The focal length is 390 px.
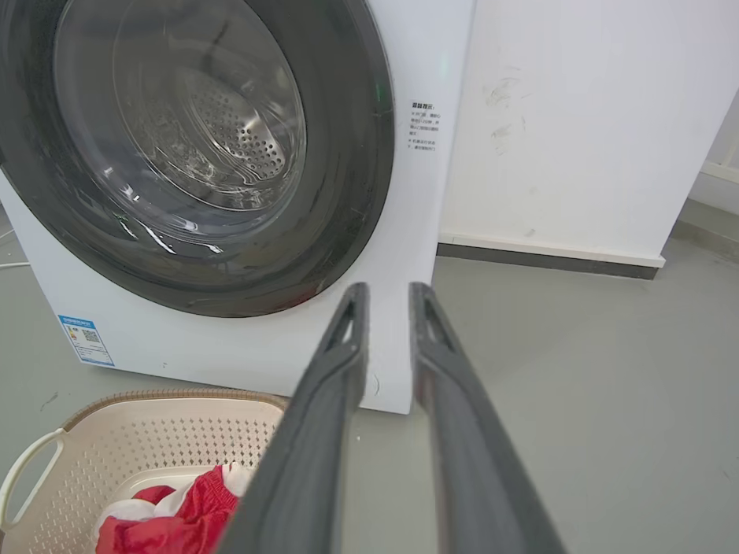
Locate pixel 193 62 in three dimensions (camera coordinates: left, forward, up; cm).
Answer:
(20.1, 44.3, 24.5)

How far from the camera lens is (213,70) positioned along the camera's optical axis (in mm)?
445

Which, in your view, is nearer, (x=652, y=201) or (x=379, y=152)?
(x=379, y=152)

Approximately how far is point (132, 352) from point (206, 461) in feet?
0.783

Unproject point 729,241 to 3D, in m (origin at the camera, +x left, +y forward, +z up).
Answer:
(-1.179, 1.207, 0.114)

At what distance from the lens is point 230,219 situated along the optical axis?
534 mm

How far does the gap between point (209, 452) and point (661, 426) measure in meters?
0.776

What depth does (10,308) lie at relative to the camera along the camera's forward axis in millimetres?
893

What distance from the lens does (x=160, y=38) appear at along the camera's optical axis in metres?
0.429

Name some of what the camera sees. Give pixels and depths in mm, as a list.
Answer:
- white wall [589, 112]: 883 mm

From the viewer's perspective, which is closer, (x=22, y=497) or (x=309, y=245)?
(x=309, y=245)

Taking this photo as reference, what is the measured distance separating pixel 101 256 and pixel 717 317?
132.7 cm

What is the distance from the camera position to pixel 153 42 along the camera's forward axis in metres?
0.434

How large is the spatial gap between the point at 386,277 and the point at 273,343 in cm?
22.4

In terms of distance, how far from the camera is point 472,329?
88.8 cm

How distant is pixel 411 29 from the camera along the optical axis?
0.349 m

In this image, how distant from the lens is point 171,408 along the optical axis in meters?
0.538

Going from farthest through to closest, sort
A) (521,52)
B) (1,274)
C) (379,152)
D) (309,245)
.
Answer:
(1,274) > (521,52) > (309,245) > (379,152)
